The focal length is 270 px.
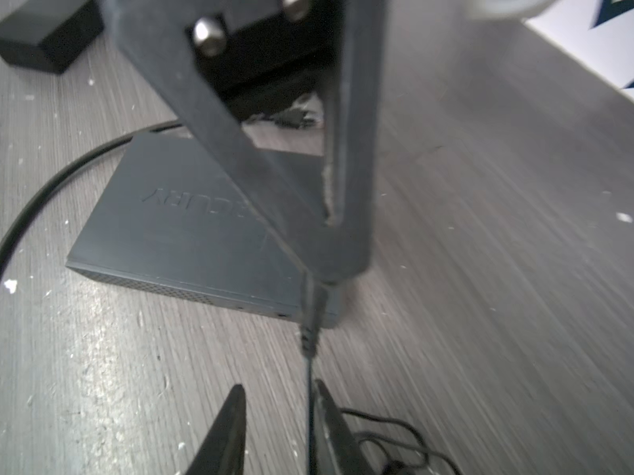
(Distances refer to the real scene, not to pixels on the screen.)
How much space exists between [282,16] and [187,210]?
127 millimetres

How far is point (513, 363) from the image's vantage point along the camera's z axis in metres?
0.168

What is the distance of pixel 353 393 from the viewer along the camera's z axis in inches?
5.91

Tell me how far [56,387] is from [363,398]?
0.174m

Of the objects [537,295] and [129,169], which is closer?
[129,169]

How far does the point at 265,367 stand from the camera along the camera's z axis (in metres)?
0.150

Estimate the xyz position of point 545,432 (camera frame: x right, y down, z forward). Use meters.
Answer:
(0.117, 0.095, 0.156)

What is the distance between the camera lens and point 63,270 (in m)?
0.160

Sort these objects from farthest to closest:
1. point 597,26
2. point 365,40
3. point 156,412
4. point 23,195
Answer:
point 597,26 → point 23,195 → point 156,412 → point 365,40

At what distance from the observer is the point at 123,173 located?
166 mm

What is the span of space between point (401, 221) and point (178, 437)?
186 millimetres

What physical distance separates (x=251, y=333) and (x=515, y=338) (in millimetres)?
157

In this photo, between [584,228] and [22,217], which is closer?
[22,217]

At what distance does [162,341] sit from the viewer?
0.149m

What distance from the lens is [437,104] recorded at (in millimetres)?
259

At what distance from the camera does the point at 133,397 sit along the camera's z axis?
0.135m

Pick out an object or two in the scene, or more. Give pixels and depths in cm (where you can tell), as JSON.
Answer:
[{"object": "plug", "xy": [308, 329]}, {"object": "dark flat switch", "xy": [183, 230], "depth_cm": 15.4}]

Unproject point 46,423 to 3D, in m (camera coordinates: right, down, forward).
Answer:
(-0.147, 0.096, 0.125)
